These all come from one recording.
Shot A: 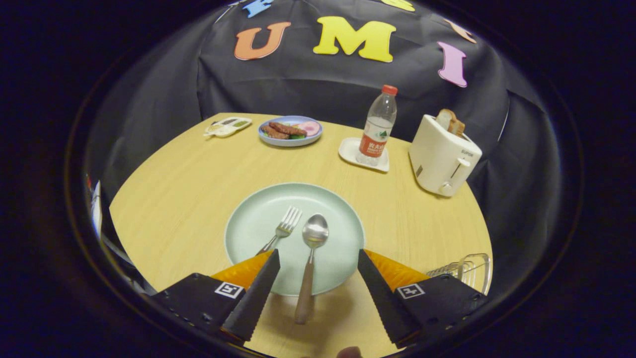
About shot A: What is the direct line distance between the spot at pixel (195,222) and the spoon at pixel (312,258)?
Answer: 0.23 m
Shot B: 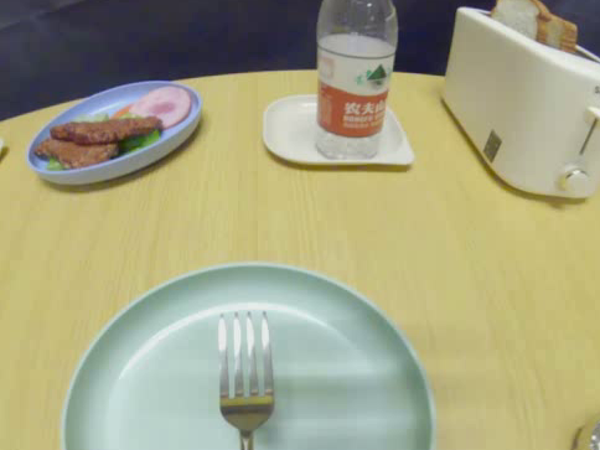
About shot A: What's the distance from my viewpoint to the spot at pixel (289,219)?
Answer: 0.25 m
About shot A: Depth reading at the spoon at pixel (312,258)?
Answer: 0.20 m
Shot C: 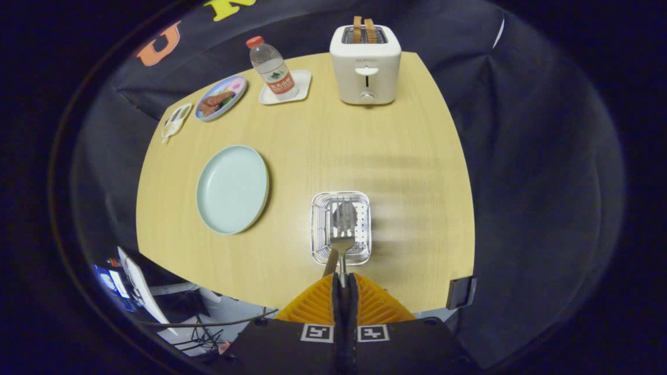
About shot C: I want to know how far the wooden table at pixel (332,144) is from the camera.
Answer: 0.37 m
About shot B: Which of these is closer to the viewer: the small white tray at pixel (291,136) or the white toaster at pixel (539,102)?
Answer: The white toaster
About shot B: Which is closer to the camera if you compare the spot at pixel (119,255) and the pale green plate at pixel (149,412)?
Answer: The pale green plate at pixel (149,412)
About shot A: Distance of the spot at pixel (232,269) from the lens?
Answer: 0.09 m
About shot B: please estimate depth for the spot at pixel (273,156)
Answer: 0.38 m
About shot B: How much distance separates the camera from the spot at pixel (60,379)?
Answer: 0.21 m
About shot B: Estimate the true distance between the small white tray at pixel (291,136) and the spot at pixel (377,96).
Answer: 0.12 m
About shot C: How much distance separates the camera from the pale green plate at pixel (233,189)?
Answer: 0.37 m
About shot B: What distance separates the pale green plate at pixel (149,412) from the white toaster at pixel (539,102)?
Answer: 0.39 m
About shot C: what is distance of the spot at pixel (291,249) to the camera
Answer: 0.33 m
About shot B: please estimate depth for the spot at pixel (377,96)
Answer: 0.32 m
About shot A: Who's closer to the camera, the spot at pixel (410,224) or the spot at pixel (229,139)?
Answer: The spot at pixel (410,224)
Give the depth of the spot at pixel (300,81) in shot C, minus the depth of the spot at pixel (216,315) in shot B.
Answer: 0.18 m
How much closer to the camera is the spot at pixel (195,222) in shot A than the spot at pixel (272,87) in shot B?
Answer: 0.29 m
